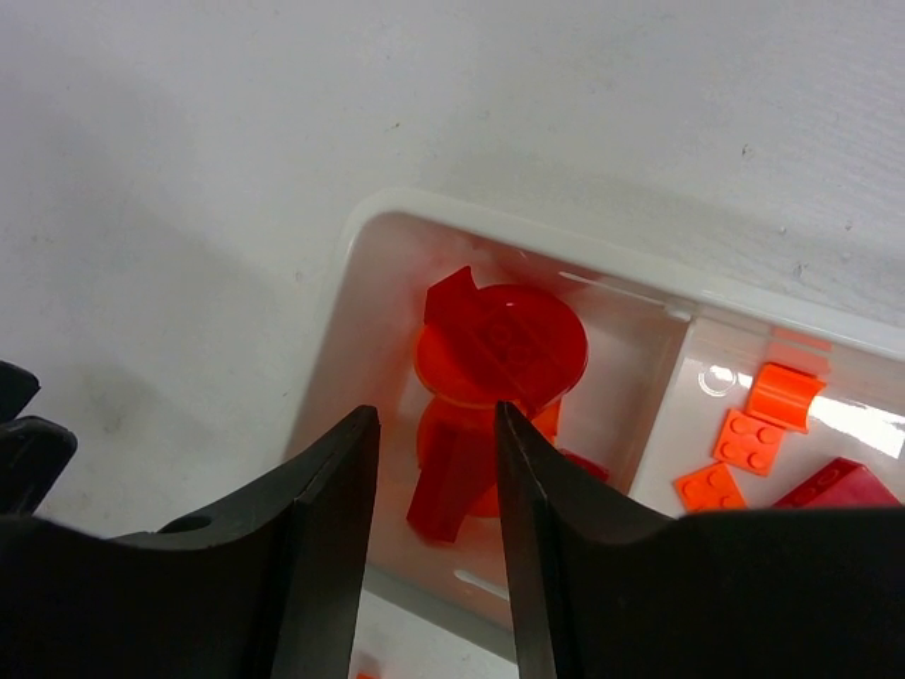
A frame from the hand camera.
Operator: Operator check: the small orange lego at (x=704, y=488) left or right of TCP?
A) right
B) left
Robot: A) right
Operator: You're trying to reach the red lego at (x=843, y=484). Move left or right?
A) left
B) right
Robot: B) right
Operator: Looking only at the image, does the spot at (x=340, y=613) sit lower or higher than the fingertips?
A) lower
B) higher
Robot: A) lower
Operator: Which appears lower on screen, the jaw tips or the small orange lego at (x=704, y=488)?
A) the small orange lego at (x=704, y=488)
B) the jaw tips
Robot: A) the small orange lego at (x=704, y=488)
